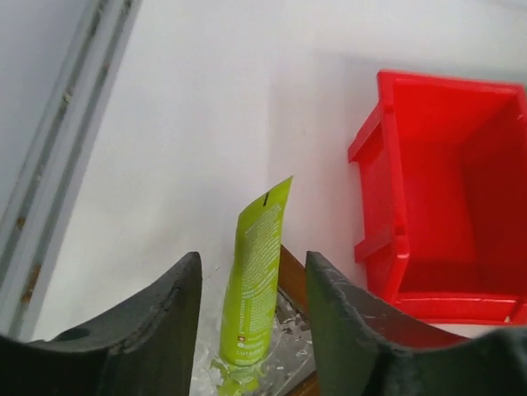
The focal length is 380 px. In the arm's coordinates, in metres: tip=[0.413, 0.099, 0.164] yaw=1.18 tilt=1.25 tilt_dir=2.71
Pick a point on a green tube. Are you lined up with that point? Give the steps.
Green tube: pixel (251, 286)
Going straight down, the gripper lands at: (247, 278)
Error right in the picture ≈ 0.002 m
Error up in the picture ≈ -0.003 m
Picture right, in the arm's axes = (cos(yaw), sin(yaw)) = (cos(1.18), sin(1.18)) = (0.381, 0.925)
Picture up, in the arm's axes = (-sin(yaw), cos(yaw)) = (-0.925, 0.381)
Move = error right * picture right + error up * picture up = 0.002 * (0.381, 0.925) + (-0.003) * (-0.925, 0.381) = (0.004, 0.001) m
Goal = tip + move = (0.413, 0.099) + (0.004, 0.001) = (0.417, 0.100) m
Distance to move = sqrt(0.004^2 + 0.001^2) = 0.004 m
Lined up (within 0.02 m)? 0.004 < 0.02, so yes
